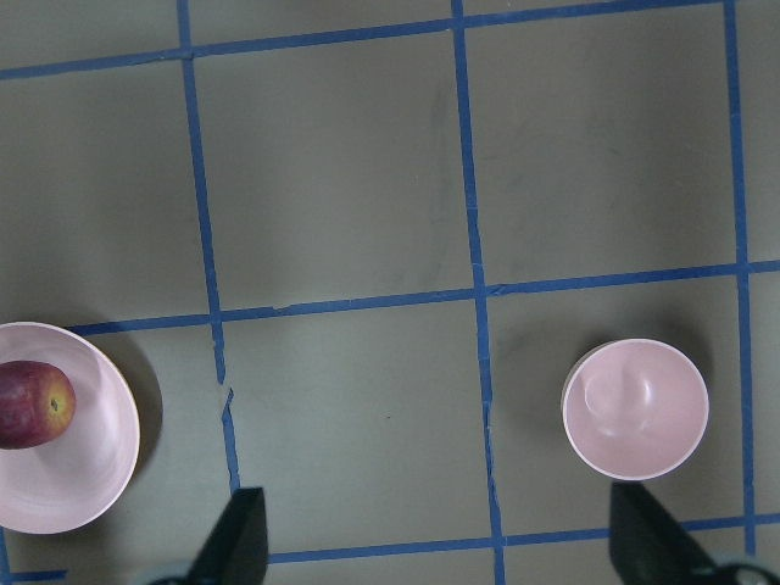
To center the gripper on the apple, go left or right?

Left

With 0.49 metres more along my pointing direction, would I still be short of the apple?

No

